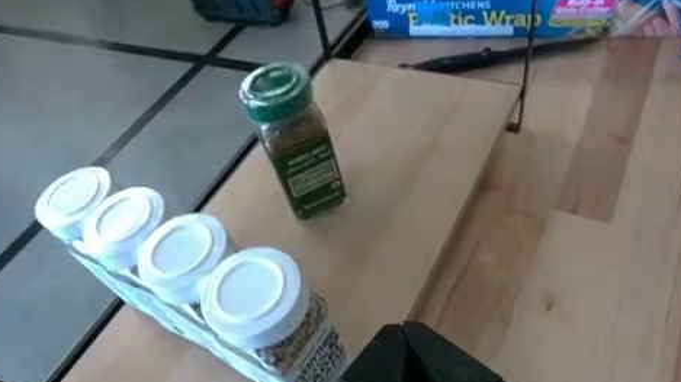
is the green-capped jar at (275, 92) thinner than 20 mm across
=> No
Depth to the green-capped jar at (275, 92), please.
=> 277 mm
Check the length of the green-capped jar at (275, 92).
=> 112 mm
